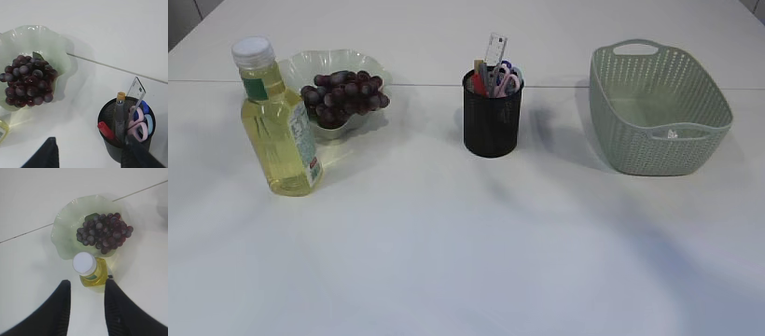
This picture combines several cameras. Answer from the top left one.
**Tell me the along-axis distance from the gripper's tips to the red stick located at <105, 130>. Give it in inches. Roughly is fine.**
6 in

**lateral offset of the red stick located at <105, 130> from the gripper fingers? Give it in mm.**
Right by 25 mm

